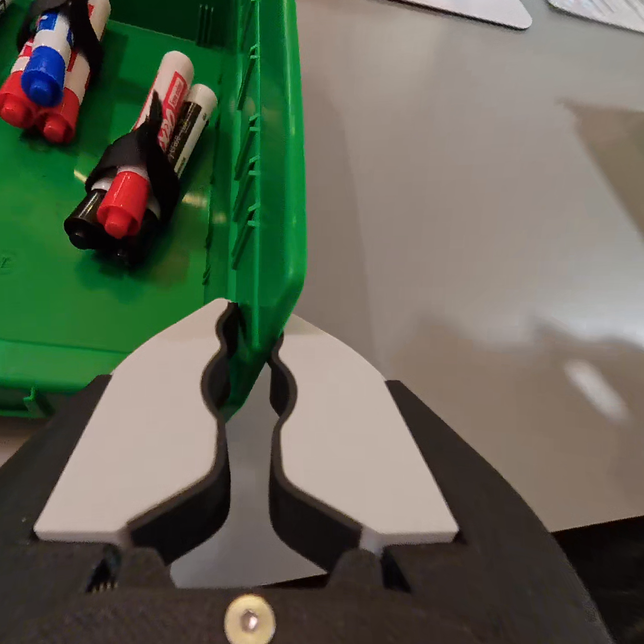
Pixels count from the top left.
how far away is the spot at pixel <21, 215> from the camera in this shot
Answer in inches.
Answer:
7.3
Let me know how far beyond the spot at pixel <327, 521> the spot at pixel <568, 294> sits along the viewing direction. Answer in inches.
Answer:
9.6
Looking at this photo, would you say the spot at pixel <65, 171> is nearer to the camera than the spot at pixel <25, 546>? True or false?
Answer:
false
Quick one: depth of the spot at pixel <403, 270> in inches?
Answer:
10.4
Estimate the real-world distance between the spot at pixel <21, 215> and the spot at pixel <25, 546>. Answer in inches.
Answer:
7.4
